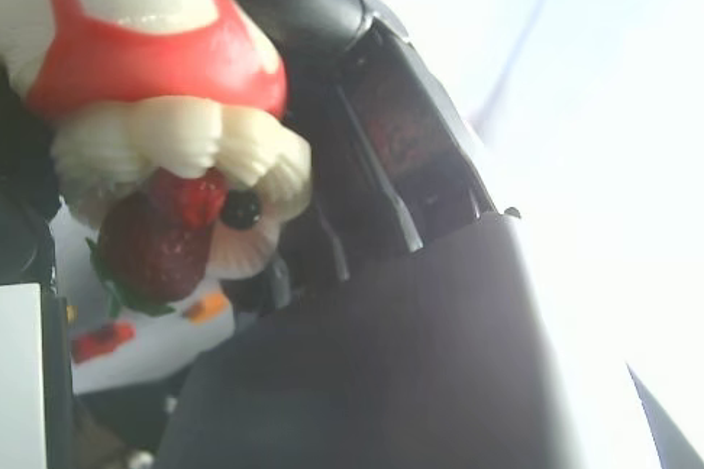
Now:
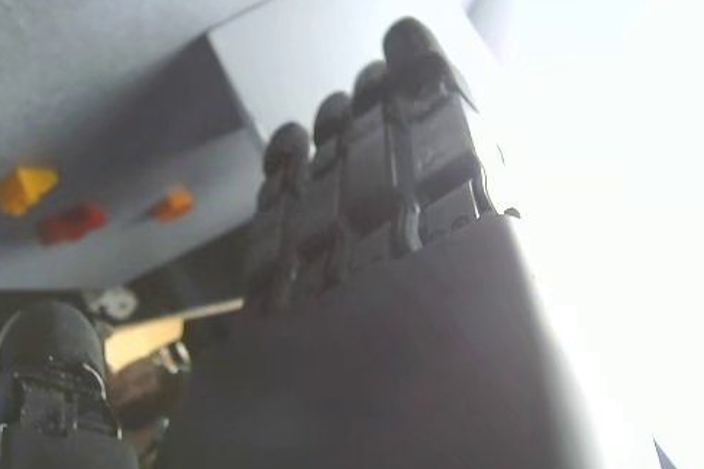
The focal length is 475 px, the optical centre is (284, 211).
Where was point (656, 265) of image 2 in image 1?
out of view
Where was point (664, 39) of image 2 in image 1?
out of view
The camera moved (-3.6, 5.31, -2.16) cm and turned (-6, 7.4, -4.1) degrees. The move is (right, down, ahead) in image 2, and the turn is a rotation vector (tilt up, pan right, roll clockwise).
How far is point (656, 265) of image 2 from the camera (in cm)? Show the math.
Match in image 1: out of view, so can't triangulate
Estimated depth ≈ 45.1 cm
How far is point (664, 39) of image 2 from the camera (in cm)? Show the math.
Match in image 1: out of view, so can't triangulate
Estimated depth ≈ 32.6 cm
